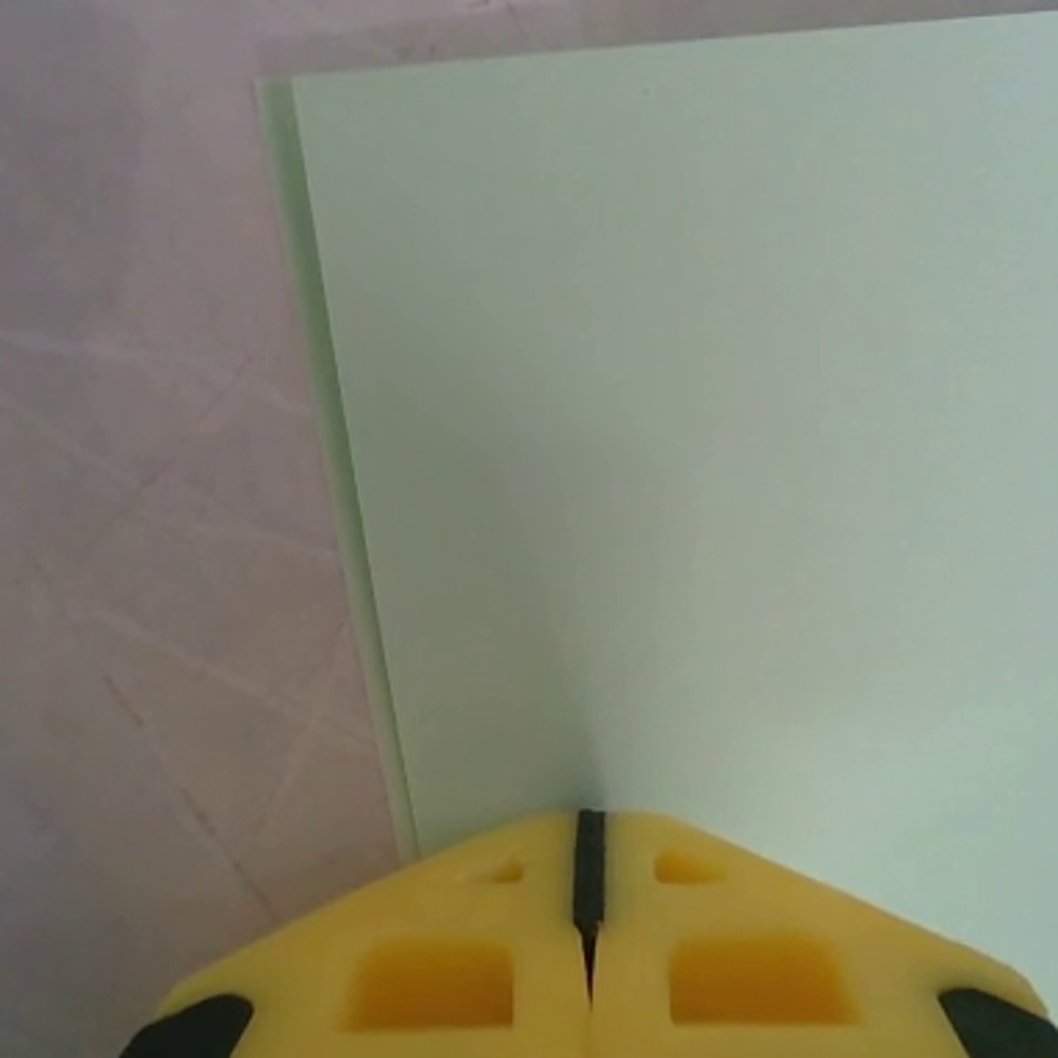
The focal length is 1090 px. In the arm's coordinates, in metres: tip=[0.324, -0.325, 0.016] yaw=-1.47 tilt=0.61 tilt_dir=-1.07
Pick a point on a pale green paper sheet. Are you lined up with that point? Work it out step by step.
Pale green paper sheet: at (751, 361)
Where the gripper would land if it went straight down: (578, 865)
Offset right in the picture: about 0.016 m
Offset up in the picture: about 0.043 m
Picture right, in the arm's axes = (cos(yaw), sin(yaw)) = (cos(-1.47), sin(-1.47)) = (0.101, -0.995)
Picture up, in the arm's axes = (-sin(yaw), cos(yaw)) = (0.995, 0.101)
Move = offset right * picture right + offset up * picture up = 0.016 * (0.101, -0.995) + 0.043 * (0.995, 0.101) = (0.044, -0.012) m
Target = tip + move = (0.324, -0.325) + (0.044, -0.012) = (0.368, -0.337) m
Distance to move = sqrt(0.044^2 + (-0.012)^2) = 0.046 m
Lined up (within 0.02 m)? 0.046 >= 0.02, so no
